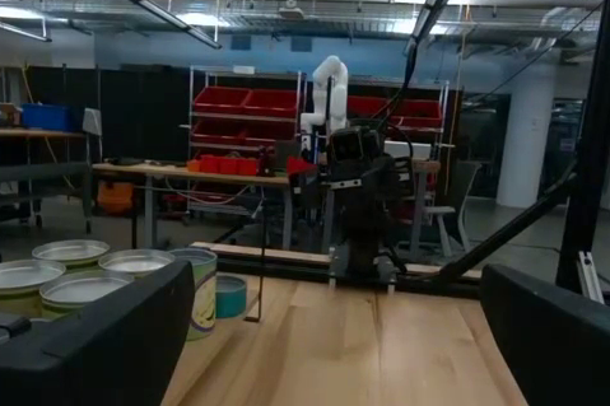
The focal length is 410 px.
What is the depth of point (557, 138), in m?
5.277
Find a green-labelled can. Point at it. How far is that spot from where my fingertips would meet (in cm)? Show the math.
Where the fingertips would meet: at (347, 285), depth ~ 11.0 cm
Green-labelled can: at (79, 288), depth ~ 32.4 cm
Ahead = object depth - fingertip depth = 32.4 - 11.0 = 21.4 cm
Right of the fingertips ~ -19.2 cm
Down from the fingertips ~ 4.0 cm
Straight-line distance = sqrt(ahead**2 + right**2 + down**2) = sqrt(21.4**2 + (-19.2)**2 + 4.0**2) = 29.0 cm
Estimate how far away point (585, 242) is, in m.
0.705
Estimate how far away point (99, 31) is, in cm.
543.1
